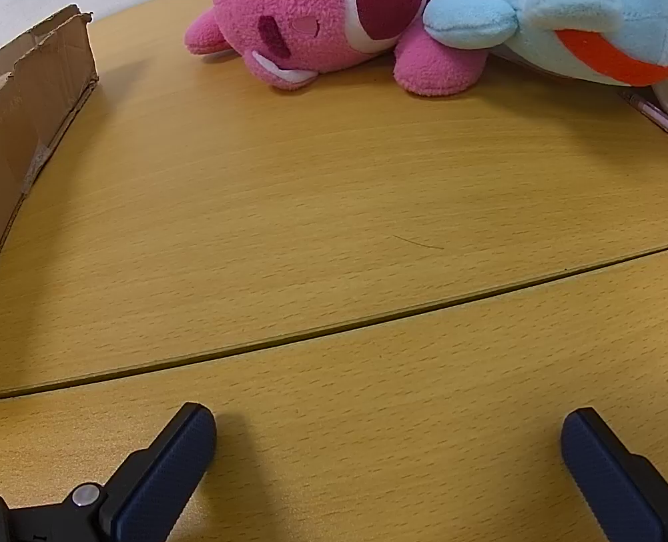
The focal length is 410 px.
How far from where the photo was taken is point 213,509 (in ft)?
0.310

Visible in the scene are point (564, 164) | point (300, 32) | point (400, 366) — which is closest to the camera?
point (400, 366)

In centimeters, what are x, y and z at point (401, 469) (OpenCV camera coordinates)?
(1.7, 5.2, 9.8)

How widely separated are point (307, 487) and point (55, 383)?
102mm

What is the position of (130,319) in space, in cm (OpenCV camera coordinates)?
(-7.5, 1.7, 13.6)

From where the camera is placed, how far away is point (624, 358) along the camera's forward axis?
0.107 metres

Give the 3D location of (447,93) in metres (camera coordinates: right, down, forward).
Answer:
(0.062, -0.102, 0.210)

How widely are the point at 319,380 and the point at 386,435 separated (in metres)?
0.026

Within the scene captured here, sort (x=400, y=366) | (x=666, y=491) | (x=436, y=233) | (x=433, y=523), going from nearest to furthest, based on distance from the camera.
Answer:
(x=666, y=491) → (x=433, y=523) → (x=400, y=366) → (x=436, y=233)

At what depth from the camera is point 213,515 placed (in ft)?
0.307

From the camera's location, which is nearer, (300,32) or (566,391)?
(566,391)

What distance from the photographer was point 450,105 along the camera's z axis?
0.208 m

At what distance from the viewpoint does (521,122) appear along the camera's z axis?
196mm

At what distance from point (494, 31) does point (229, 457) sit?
20.5 centimetres

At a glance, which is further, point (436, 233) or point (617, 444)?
point (436, 233)

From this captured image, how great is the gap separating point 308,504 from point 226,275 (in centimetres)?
8.4

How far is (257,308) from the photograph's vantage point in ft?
0.443

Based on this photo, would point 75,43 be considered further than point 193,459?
Yes

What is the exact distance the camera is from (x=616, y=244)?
137mm

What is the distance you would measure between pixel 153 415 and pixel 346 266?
0.082 metres

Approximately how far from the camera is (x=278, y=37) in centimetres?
19.7

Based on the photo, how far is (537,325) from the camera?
0.119 meters

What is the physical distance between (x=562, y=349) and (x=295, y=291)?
0.295 ft
